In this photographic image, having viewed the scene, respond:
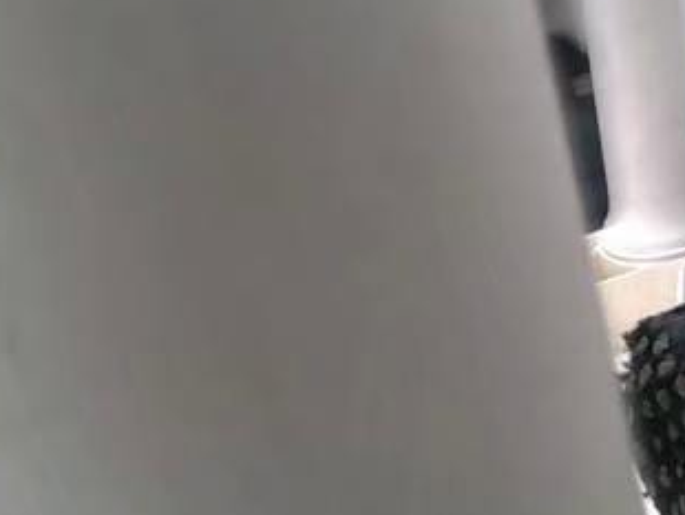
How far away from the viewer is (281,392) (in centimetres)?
4.8

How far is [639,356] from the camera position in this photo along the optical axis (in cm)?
9.7

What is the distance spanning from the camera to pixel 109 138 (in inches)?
1.70

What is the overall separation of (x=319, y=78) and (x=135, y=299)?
14 millimetres

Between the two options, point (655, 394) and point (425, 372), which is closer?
point (425, 372)

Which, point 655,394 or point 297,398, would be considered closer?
point 297,398

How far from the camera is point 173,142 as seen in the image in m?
0.043

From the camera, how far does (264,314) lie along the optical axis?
0.153 feet

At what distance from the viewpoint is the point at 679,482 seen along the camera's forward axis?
3.20 inches

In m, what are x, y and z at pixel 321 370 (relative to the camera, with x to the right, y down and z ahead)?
(-0.001, 0.006, 0.048)

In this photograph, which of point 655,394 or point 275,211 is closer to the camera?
point 275,211

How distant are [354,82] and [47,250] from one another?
1.8 cm

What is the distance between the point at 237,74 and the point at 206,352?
1.4 centimetres

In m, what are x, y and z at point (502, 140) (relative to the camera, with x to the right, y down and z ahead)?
(0.009, -0.007, 0.052)

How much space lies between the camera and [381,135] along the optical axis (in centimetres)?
4.7

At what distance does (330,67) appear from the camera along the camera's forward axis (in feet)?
0.147

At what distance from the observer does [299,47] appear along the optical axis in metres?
0.044

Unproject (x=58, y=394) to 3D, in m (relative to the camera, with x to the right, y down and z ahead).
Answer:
(-0.015, 0.007, 0.048)

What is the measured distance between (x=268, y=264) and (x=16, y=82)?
0.015 metres
